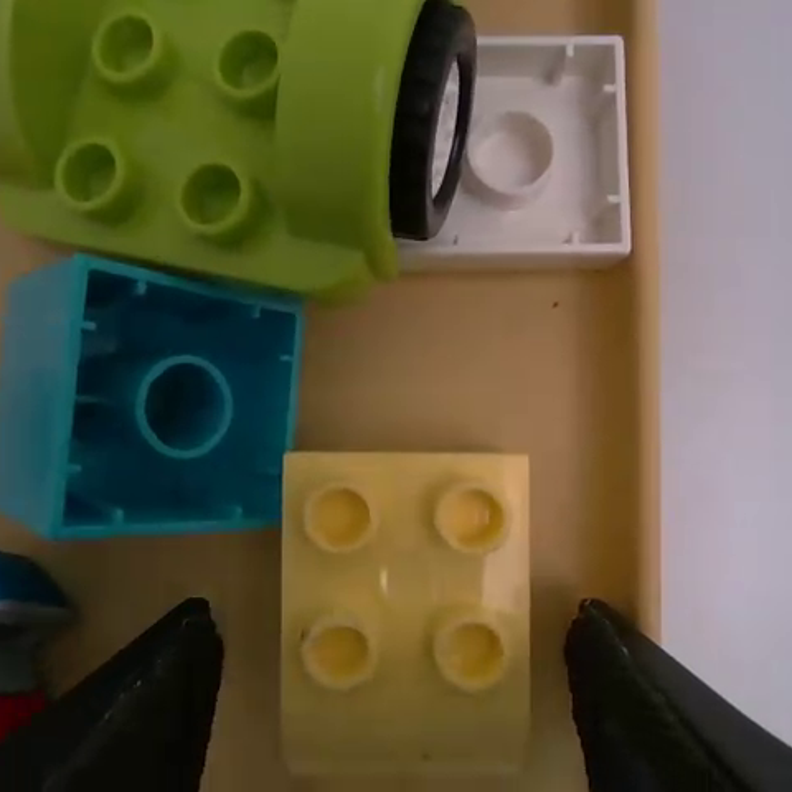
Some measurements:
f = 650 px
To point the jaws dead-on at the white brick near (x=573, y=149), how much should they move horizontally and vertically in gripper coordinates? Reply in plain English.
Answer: The in-plane displacement from the gripper axis to the white brick near (x=573, y=149) amounts to 2.7 cm to the right and 6.5 cm up.
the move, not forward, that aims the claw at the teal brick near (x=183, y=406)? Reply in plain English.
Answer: Translate 2.8 cm to the left and 3.4 cm up.
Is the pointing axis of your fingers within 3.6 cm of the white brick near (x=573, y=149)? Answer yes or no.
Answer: No.
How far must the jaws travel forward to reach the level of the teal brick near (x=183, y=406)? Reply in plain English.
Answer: It's 0.8 cm.
